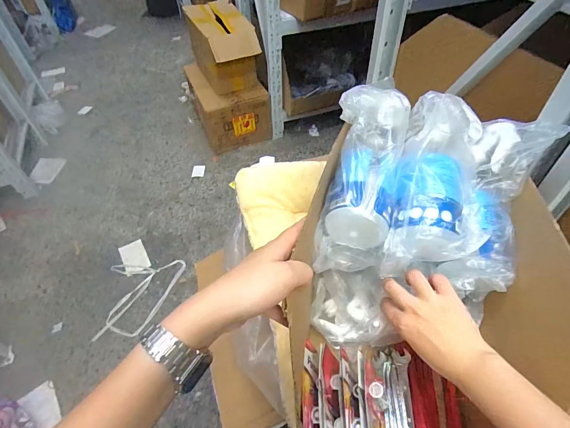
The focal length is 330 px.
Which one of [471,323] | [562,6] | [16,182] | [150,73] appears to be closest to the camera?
[471,323]

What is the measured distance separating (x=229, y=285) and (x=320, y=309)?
241 mm

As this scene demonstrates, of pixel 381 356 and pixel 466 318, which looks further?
pixel 381 356

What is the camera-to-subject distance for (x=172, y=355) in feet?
0.735

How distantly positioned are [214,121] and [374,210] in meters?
1.145

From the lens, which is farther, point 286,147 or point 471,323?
point 286,147

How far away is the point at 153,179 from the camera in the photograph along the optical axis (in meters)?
1.372

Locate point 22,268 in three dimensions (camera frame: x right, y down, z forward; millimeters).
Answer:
(-855, 176, 1089)

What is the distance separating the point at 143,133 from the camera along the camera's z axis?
1553 millimetres

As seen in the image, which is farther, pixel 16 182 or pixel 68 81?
pixel 68 81

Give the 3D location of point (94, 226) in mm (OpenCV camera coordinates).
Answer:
(-689, 44, 1209)

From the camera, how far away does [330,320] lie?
0.482m

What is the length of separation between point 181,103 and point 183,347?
1750 mm

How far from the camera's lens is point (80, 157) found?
1506mm

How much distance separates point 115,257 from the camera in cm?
110.2

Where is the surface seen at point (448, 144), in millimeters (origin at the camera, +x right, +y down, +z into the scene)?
(188, -80, 384)

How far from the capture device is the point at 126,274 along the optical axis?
1.057 meters

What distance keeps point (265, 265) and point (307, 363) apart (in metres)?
0.185

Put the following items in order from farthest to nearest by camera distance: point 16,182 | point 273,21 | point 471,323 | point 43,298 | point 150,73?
point 150,73 → point 16,182 → point 273,21 → point 43,298 → point 471,323

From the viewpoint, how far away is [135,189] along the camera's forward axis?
1.330 m

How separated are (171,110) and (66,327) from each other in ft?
3.662

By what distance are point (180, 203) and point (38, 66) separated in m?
1.787

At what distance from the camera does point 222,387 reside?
604mm
